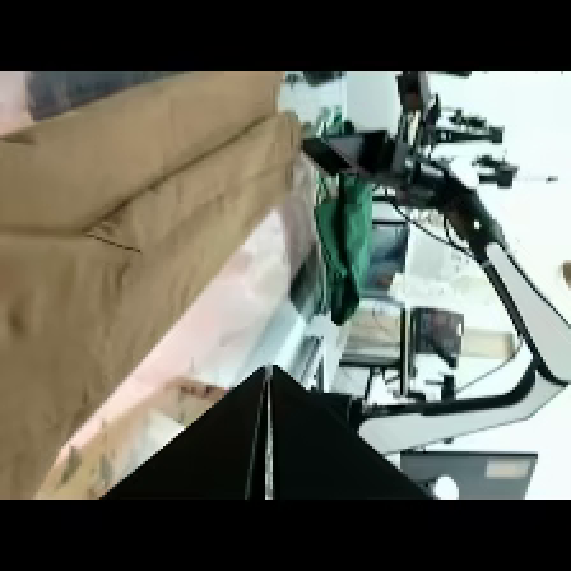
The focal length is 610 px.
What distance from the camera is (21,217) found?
1.045ft

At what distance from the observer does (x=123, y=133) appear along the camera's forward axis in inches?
15.86

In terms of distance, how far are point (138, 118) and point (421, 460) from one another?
5.064ft

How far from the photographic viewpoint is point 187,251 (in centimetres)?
51.5

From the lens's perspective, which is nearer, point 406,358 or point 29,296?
point 29,296

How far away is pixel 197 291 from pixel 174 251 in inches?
2.66

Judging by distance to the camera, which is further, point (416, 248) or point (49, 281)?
point (416, 248)

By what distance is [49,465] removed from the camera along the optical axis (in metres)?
0.362

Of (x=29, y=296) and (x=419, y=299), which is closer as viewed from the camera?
(x=29, y=296)

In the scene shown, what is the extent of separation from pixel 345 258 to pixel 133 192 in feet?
2.142

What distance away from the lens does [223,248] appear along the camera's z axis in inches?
23.53

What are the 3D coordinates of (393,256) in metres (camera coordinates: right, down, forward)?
(0.503, -0.155, 2.412)

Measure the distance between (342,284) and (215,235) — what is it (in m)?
0.541

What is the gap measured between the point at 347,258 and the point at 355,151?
0.841 feet

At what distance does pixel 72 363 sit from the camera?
1.221 ft

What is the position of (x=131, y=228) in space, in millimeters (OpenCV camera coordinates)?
(-93, -46, 423)

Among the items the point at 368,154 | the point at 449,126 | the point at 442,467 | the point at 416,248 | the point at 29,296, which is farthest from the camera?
the point at 449,126

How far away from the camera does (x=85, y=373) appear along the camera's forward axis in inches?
15.25

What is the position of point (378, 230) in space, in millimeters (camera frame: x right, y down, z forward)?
(454, -261, 2472)

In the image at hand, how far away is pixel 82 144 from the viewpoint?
1.189ft

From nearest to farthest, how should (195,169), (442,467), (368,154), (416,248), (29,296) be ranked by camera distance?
(29,296) → (195,169) → (368,154) → (442,467) → (416,248)

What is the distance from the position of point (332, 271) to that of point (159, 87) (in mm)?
643

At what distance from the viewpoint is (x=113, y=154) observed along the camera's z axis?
39.4 cm
